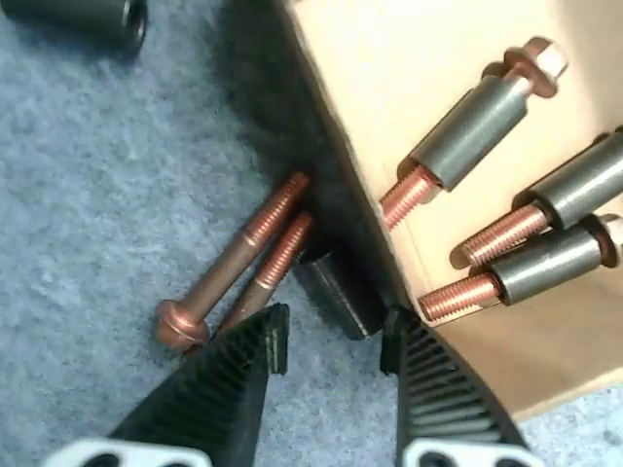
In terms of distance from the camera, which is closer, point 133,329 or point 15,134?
point 15,134

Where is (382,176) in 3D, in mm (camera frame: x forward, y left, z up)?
(153, -21, 20)

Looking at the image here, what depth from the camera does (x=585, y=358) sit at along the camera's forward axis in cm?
13.1

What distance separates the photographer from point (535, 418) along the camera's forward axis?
187 mm

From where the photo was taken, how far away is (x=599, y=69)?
0.496 ft

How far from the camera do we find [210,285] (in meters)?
0.149

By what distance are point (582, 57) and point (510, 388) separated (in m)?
0.112

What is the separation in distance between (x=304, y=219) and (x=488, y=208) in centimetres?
6.7

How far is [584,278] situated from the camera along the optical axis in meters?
0.163

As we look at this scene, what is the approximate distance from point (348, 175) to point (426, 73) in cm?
4.2

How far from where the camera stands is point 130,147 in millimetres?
145

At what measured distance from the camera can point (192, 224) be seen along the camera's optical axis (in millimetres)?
153

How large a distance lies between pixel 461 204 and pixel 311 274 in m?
0.060

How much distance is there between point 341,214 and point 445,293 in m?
0.048

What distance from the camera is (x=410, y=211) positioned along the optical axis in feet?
0.516

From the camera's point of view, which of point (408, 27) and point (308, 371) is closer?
point (408, 27)

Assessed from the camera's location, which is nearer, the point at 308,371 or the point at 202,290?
the point at 202,290

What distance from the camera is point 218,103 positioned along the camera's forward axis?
0.472ft

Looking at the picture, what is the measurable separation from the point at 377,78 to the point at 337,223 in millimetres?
51

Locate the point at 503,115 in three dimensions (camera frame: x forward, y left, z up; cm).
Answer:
(13.5, -5.6, 3.6)

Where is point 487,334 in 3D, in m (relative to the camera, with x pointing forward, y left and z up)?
(0.155, -0.058, -0.035)
